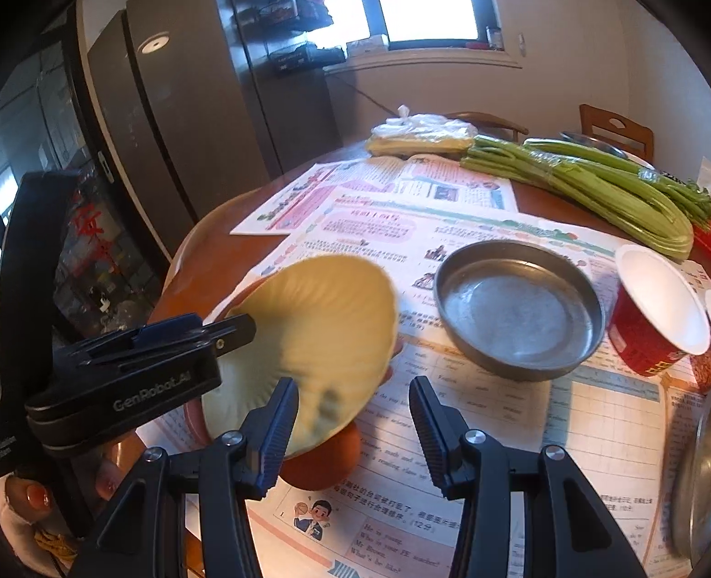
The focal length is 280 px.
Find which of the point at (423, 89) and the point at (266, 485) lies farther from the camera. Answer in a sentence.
The farther one is the point at (423, 89).

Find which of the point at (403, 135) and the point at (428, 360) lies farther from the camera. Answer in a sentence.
The farther one is the point at (403, 135).

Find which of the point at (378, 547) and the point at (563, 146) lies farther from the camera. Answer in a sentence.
The farther one is the point at (563, 146).

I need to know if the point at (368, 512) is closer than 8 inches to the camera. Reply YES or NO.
YES

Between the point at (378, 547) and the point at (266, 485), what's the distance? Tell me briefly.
Roughly 3.5 inches.

